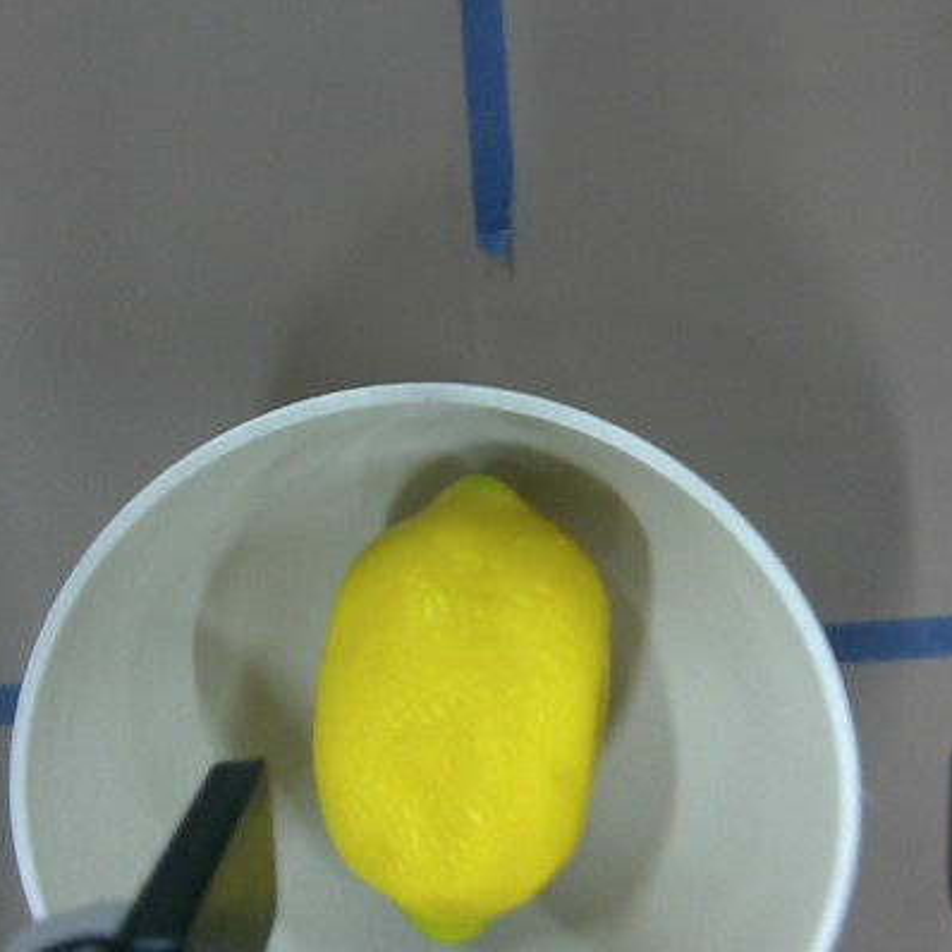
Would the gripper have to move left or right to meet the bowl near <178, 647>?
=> With respect to the fingers, the bowl near <178, 647> is located on the left.
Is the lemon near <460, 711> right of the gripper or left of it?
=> Measured against the claw, the lemon near <460, 711> lies left.
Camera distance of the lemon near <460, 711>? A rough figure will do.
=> Relative to the camera, the lemon near <460, 711> sits at a depth of 8 inches.
